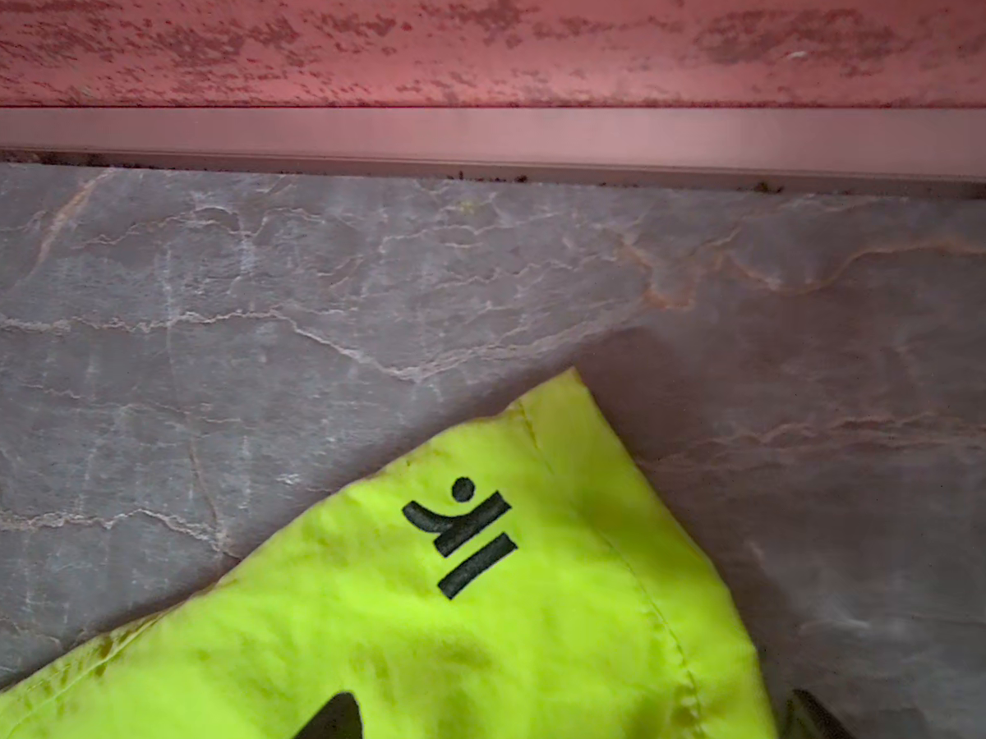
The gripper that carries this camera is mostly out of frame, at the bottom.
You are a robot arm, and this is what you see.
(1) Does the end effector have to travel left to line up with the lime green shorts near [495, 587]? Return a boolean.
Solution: true
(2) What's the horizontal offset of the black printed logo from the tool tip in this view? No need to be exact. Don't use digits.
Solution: twenty-six millimetres to the left
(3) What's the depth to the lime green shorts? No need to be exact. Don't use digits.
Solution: one hundred fifty-one millimetres
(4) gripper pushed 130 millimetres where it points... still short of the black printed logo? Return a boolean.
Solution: false
